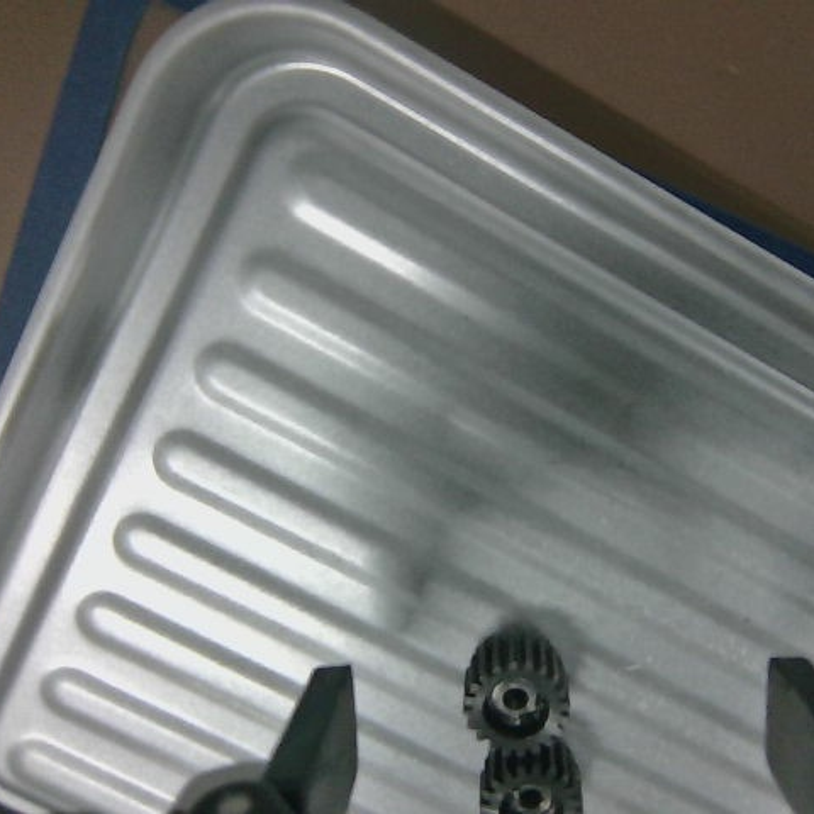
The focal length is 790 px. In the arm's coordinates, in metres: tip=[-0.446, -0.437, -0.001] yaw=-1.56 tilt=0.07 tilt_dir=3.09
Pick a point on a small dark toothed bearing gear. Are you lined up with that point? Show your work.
Small dark toothed bearing gear: at (514, 692)
Going straight down, the gripper lands at: (556, 690)
Error right in the image: about -0.009 m
Error up in the image: about -0.001 m
Image right, in the arm's axes = (cos(yaw), sin(yaw)) = (cos(-1.56), sin(-1.56)) = (0.011, -1.000)
Image up, in the arm's axes = (-sin(yaw), cos(yaw)) = (1.000, 0.011)
Move = error right * image right + error up * image up = -0.009 * (0.011, -1.000) + (-0.001) * (1.000, 0.011) = (-0.001, 0.009) m
Target = tip + move = (-0.446, -0.437) + (-0.001, 0.009) = (-0.447, -0.428) m
Distance to move = sqrt((-0.001)^2 + 0.009^2) = 0.009 m
Lined up (within 0.02 m)? 0.009 < 0.02, so yes
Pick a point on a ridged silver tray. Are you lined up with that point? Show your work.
Ridged silver tray: at (292, 340)
Going straight down, the gripper lands at: (556, 690)
Error right in the image: about -0.050 m
Error up in the image: about 0.073 m
Image right, in the arm's axes = (cos(yaw), sin(yaw)) = (cos(-1.56), sin(-1.56)) = (0.011, -1.000)
Image up, in the arm's axes = (-sin(yaw), cos(yaw)) = (1.000, 0.011)
Move = error right * image right + error up * image up = -0.050 * (0.011, -1.000) + 0.073 * (1.000, 0.011) = (0.072, 0.051) m
Target = tip + move = (-0.446, -0.437) + (0.072, 0.051) = (-0.374, -0.386) m
Distance to move = sqrt(0.072^2 + 0.051^2) = 0.088 m
Lined up (within 0.02 m)? 0.088 >= 0.02, so no
